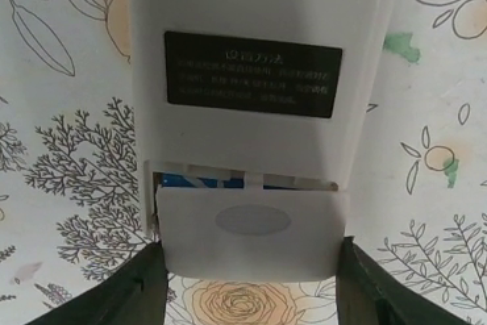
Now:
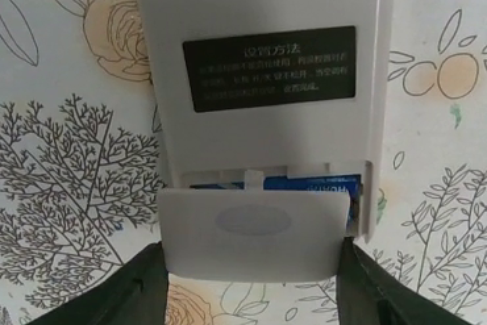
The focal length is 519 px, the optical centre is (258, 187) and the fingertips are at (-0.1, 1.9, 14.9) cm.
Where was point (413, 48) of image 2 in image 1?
out of view
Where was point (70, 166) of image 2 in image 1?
[126, 167]
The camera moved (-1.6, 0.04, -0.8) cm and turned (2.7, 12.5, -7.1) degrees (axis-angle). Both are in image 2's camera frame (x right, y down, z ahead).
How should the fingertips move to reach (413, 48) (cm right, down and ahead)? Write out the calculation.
Same point in image 1: out of view, so can't triangulate
Depth ≈ 13.0 cm
Right of the camera = (x - centre x) * depth / focal length = (413 - 258) * 13.0 / 519 = 3.9 cm
Down from the camera = (y - centre y) * depth / focal length = (48 - 187) * 13.0 / 519 = -3.5 cm
From the fingertips = (right, down, depth) - fingertips = (3.9, -3.5, 13.0) - (-0.1, 1.9, 14.9) = (4.0, -5.4, -1.9) cm
Would the fingertips close on that exact spot? no
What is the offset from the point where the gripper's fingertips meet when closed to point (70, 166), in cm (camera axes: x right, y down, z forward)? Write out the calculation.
Same point in image 1: (126, 167)
Lens distortion: small
Corrected for the turn = (126, 167) rotated by (-2.7, -12.5, 7.1) degrees = (-1, 166)
Shift in x = -1 - 70 = -71 px
Pixels from centre = -1 - 258 = -259 px
Depth = (focal length * move right - pixels from centre * move ahead) / shift = (519 * (-1.6) - (-259) * (-0.8)) / (-71) = (-830.4 - 207.2) / (-71) = -1037.6 / (-71) = 14.6 cm
Right of the camera = (x - centre x) * depth / focal length = (70 - 258) * 14.6 / 519 = -5.3 cm
Down from the camera = (y - centre y) * depth / focal length = (166 - 187) * 14.6 / 519 = -0.6 cm
From the fingertips = (right, down, depth) - fingertips = (-5.3, -0.6, 14.6) - (-0.1, 1.9, 14.9) = (-5.2, -2.5, -0.3) cm
Would the fingertips close on that exact spot? no
